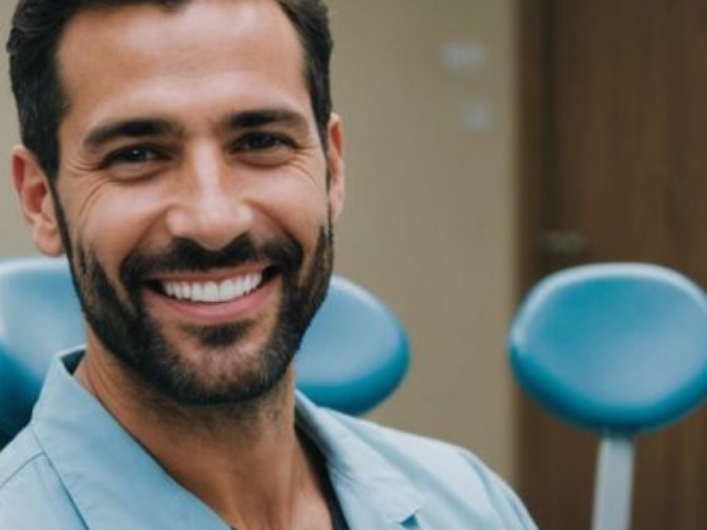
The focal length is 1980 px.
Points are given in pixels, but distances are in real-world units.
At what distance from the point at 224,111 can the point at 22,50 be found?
0.15 metres

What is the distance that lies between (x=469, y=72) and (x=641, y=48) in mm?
449

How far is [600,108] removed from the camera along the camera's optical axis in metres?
5.21

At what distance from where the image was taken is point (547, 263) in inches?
210

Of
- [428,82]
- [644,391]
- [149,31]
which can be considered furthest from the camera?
[428,82]

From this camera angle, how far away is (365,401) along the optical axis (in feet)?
6.49

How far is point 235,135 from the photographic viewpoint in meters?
1.33

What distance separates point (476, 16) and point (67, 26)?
3919mm

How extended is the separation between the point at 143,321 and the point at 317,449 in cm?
26

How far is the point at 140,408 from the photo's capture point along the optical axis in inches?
53.7

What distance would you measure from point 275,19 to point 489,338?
3904 mm

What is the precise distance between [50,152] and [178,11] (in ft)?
0.44

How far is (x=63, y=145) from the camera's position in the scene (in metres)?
1.34

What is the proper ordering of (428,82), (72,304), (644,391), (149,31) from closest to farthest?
1. (149,31)
2. (72,304)
3. (644,391)
4. (428,82)

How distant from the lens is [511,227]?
520cm

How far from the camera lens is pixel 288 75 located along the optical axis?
136cm

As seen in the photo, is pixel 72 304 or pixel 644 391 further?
pixel 644 391

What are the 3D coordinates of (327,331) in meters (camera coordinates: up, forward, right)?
(-0.07, 1.98, -0.03)

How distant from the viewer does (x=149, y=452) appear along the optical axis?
1360 millimetres

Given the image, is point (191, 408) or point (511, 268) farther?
point (511, 268)

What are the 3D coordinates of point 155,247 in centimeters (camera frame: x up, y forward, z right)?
(1, 131, -13)

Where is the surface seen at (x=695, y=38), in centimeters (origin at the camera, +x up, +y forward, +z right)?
(57, 503, 87)
